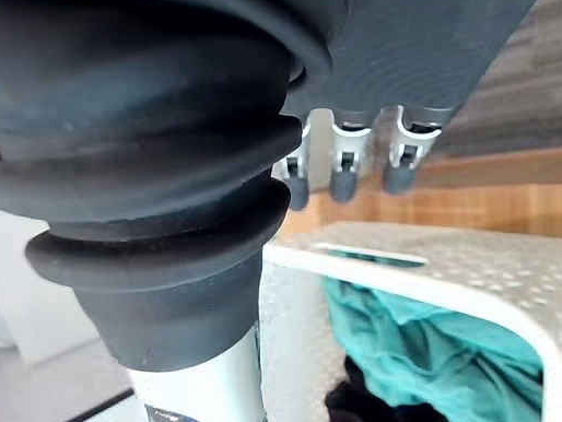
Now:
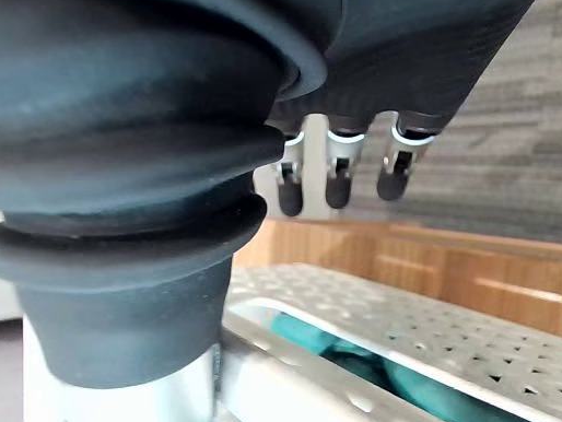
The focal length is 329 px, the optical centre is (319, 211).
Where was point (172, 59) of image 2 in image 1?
on the gripper
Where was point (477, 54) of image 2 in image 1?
on the gripper
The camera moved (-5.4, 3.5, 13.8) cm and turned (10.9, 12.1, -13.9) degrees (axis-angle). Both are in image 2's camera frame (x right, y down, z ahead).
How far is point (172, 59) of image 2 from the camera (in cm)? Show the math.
In image 1: it moves with the camera, so can't triangulate
Depth by eye: about 4.1 cm
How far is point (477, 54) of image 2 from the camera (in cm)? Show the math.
In image 1: it moves with the camera, so can't triangulate
Depth by eye: about 7.6 cm
